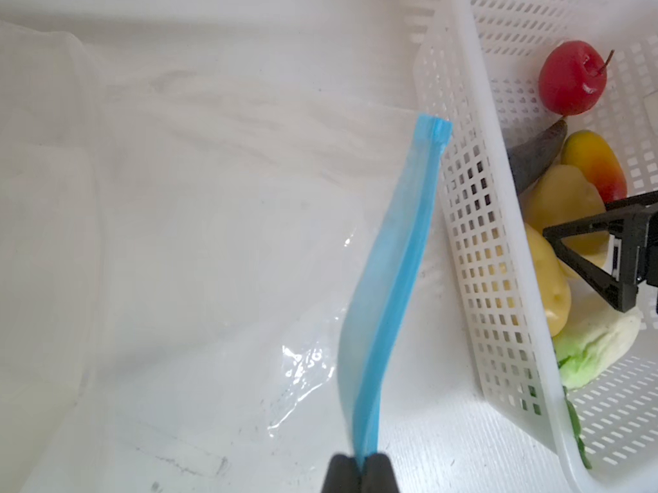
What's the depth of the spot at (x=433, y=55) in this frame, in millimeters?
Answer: Depth: 313 millimeters.
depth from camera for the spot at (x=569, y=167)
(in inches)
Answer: 13.7 inches, roughly.
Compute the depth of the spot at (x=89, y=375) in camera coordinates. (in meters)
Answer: Approximately 0.242 meters.
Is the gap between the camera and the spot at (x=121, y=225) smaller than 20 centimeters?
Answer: no
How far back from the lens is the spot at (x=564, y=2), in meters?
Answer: I'd say 0.347 meters.
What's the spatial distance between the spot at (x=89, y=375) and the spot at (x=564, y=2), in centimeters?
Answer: Somewhere around 43.1 centimeters.
